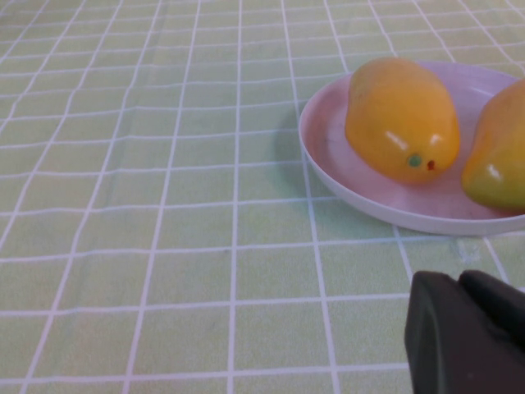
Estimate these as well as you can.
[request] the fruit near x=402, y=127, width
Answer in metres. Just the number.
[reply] 0.068
